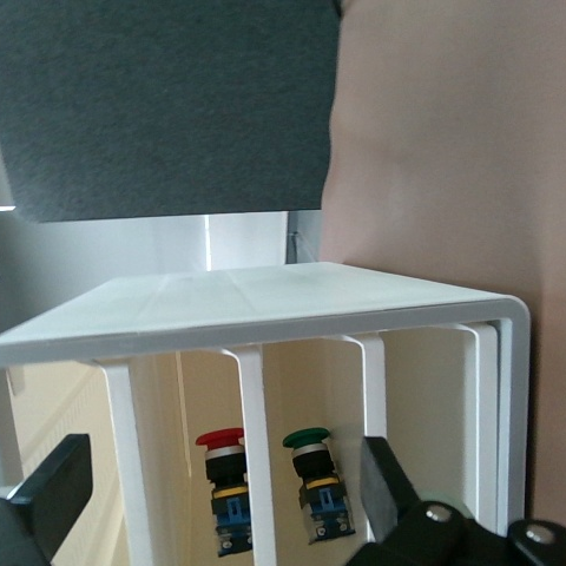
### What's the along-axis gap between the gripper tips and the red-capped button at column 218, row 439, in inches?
5.9

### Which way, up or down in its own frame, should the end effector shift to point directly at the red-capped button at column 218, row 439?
down

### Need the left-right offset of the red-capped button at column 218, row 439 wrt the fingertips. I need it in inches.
left: 0.6

